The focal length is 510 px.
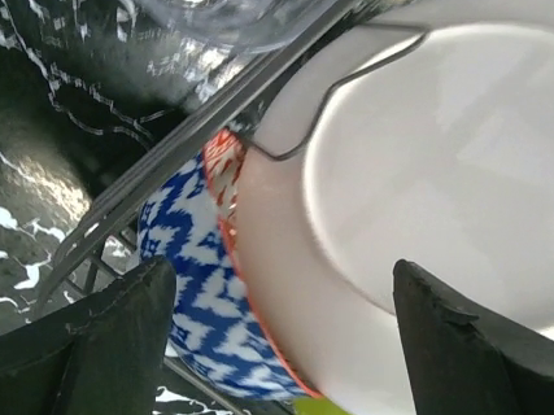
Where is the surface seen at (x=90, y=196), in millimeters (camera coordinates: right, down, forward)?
(-94, -6, 257)

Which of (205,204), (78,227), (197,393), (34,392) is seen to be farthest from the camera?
(197,393)

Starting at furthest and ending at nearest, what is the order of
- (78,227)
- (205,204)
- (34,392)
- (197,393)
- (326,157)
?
(197,393) > (78,227) > (326,157) > (205,204) > (34,392)

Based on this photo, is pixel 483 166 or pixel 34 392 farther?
pixel 483 166

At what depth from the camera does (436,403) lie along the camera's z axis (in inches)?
4.17

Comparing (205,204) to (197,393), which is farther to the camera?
(197,393)

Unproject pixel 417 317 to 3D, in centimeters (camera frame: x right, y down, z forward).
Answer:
(3.4, 2.7, 12.3)

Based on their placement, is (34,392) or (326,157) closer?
(34,392)

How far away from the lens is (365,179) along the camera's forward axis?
0.20m

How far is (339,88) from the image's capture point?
0.21 m

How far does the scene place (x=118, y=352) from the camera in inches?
4.02

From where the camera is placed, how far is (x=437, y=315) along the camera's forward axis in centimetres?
10.5

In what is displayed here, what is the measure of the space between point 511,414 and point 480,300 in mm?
103

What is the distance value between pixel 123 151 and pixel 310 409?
0.516ft

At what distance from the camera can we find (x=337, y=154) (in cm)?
20.3

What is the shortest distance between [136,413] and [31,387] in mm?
49

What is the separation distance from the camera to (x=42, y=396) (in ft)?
0.24

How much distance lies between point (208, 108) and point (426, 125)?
113mm

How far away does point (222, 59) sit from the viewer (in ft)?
0.84

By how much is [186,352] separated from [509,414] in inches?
4.85

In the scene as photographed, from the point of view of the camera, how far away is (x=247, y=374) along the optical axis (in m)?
0.17

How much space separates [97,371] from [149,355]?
0.03 m

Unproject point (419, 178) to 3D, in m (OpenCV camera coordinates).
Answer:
(0.054, -0.011, 0.192)
